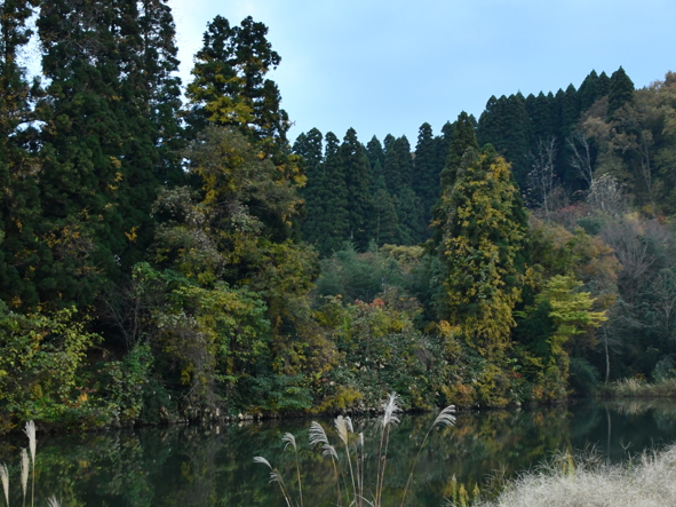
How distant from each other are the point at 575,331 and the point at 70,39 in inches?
757

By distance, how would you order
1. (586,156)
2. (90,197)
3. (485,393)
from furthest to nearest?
(586,156)
(485,393)
(90,197)

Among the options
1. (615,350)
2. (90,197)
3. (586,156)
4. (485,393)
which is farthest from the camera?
(586,156)

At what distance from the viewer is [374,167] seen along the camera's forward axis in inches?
2054

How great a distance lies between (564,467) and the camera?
1014cm

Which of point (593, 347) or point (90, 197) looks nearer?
point (90, 197)

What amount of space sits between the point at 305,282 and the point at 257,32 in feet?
27.6

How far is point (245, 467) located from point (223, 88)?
13.9 meters

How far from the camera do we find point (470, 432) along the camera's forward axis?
18874mm

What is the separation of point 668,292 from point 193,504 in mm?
25256

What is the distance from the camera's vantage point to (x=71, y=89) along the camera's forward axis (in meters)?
20.3

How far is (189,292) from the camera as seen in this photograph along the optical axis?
738 inches

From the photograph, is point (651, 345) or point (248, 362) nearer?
point (248, 362)

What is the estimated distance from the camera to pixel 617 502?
6.55 metres

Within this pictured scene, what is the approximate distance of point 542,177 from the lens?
1929 inches

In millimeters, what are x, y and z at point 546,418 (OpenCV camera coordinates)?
(6412, 5070, 22138)

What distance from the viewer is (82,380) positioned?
694 inches

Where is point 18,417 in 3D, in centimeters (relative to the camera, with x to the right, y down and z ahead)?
(-680, 351, 1622)

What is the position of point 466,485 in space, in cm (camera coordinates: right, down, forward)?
(184, 332, 1035)

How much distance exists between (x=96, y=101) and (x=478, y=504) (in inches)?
626

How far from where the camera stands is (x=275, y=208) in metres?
21.6

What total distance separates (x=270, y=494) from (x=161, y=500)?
4.83 ft

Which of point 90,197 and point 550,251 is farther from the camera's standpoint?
point 550,251
